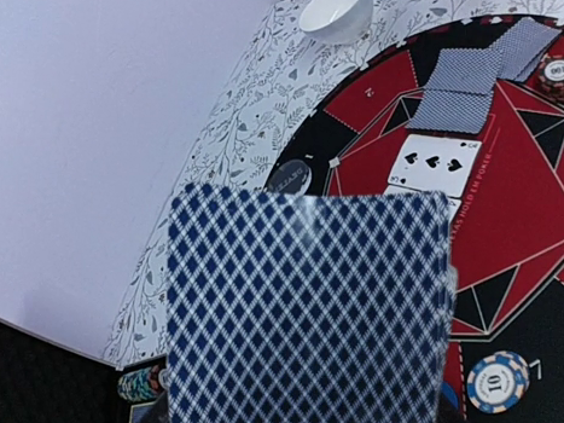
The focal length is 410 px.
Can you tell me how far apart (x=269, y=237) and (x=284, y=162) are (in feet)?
1.512

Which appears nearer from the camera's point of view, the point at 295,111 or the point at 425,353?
the point at 425,353

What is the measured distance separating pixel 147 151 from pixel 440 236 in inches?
26.26

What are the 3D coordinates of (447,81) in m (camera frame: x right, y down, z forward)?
(0.180, -0.140, 0.408)

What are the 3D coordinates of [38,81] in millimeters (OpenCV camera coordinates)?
(-377, -193, 536)

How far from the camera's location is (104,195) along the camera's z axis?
0.627 m

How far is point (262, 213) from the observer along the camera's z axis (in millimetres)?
78

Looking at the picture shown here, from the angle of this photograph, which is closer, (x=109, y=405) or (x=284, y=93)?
(x=109, y=405)

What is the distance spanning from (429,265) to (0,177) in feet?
2.036

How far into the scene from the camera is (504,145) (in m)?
0.333

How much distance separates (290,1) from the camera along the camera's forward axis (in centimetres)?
80.0

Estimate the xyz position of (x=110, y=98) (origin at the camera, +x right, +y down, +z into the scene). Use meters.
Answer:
(-0.285, -0.183, 0.624)

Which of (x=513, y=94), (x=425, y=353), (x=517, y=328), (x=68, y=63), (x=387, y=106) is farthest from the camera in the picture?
(x=68, y=63)

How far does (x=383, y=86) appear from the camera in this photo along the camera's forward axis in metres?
0.477

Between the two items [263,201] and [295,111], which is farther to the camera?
[295,111]

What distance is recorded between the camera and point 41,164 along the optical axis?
0.551 metres

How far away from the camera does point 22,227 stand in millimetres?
532

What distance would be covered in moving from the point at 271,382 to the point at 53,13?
0.685 metres

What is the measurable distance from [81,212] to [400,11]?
0.574m

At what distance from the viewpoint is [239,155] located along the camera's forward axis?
618mm

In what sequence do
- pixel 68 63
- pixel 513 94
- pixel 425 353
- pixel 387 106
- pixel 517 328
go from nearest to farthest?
1. pixel 425 353
2. pixel 517 328
3. pixel 513 94
4. pixel 387 106
5. pixel 68 63

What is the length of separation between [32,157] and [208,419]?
60.5 centimetres

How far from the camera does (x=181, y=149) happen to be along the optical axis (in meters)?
0.726
